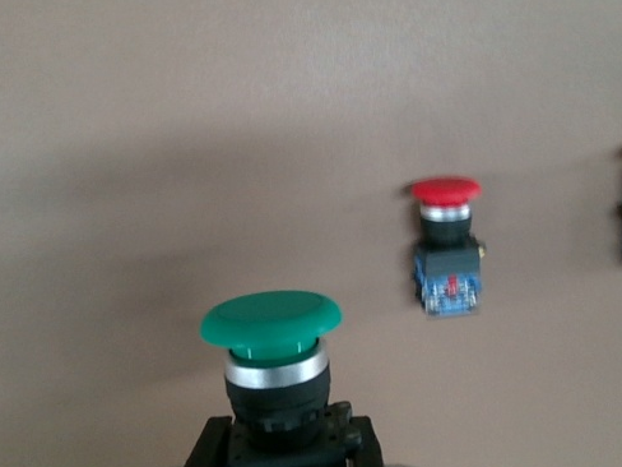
Quick sanity check: the green button at (273, 363) more than 30 cm out from the camera?
Answer: No
Could you estimate how far the red-capped button at (446, 246) is from the camera? I need it in cm. Roughly is fine. Tell me briefly.
Answer: It's about 28 cm away.
How far is the point at (254, 447) from where the picture was taken? I need it in cm. Roughly is fine. Tell me briefly.
Answer: I'd say 13 cm.
Depth reading at the point at (24, 458)? I need it in cm. Roughly is fine. Tell me briefly.
Answer: That's 32 cm.
